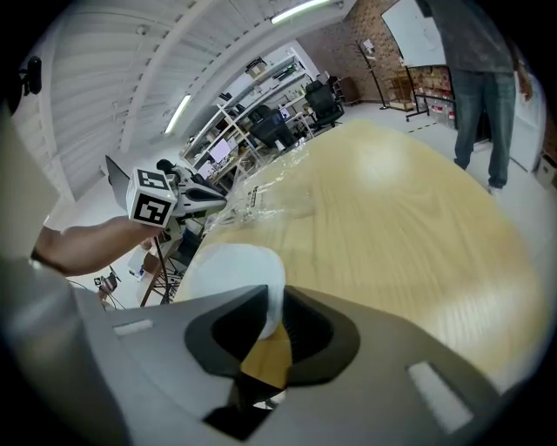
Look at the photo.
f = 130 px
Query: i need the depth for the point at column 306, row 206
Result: It's roughly 0.207m from the lens.
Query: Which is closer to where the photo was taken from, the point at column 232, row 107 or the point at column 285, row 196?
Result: The point at column 285, row 196 is closer.
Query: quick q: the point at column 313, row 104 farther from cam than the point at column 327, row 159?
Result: yes
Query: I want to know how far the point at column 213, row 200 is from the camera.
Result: It's roughly 0.273m from the lens.
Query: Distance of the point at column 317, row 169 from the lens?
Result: About 0.266m from the camera.
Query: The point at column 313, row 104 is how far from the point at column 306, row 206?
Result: Somewhere around 2.926m.
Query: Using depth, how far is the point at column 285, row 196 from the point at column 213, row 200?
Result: About 0.157m apart.
